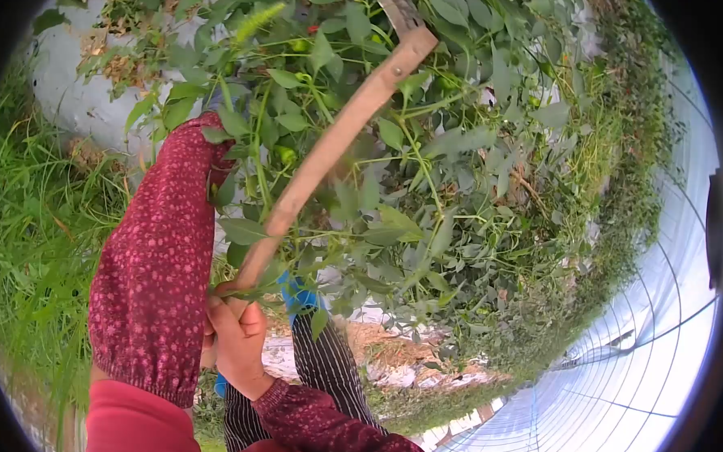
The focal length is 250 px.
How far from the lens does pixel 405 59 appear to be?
0.621 ft

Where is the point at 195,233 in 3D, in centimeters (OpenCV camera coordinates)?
(-13.7, 0.5, 17.4)

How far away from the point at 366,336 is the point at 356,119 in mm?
1065

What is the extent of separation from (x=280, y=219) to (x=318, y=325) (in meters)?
0.20

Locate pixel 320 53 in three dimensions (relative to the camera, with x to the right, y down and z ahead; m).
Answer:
(-0.033, -0.150, 0.175)

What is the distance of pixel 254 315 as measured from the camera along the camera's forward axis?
0.23 meters

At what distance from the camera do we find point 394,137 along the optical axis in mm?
215

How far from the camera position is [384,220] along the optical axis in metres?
0.27

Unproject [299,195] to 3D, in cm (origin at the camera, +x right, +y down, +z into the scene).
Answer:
(-5.4, -2.6, 21.1)

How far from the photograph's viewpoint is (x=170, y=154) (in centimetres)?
17.4

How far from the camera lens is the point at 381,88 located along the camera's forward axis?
19.8 cm

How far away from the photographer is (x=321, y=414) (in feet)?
0.76

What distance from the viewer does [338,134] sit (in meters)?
0.20

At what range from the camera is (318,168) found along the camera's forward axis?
0.689ft
